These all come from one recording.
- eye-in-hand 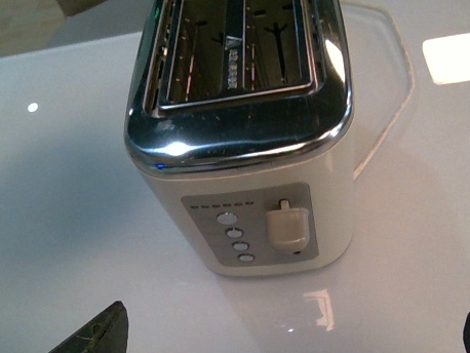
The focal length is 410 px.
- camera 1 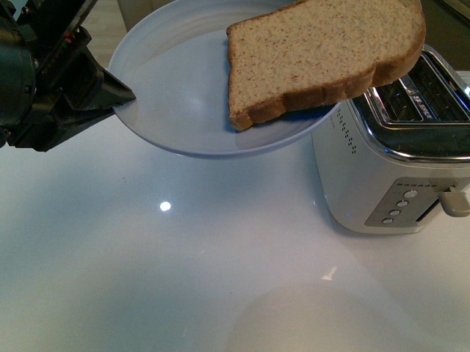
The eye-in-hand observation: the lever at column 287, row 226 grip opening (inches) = 1.1
